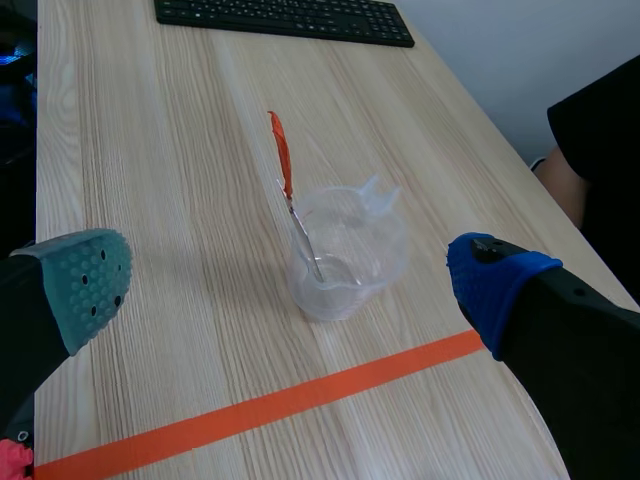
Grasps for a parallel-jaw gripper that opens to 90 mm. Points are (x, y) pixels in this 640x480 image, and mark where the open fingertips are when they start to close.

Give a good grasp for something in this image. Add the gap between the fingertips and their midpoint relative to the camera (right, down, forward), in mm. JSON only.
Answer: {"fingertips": [[264, 244], [329, 261]], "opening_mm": 52, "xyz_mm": [-22, 12, 308]}

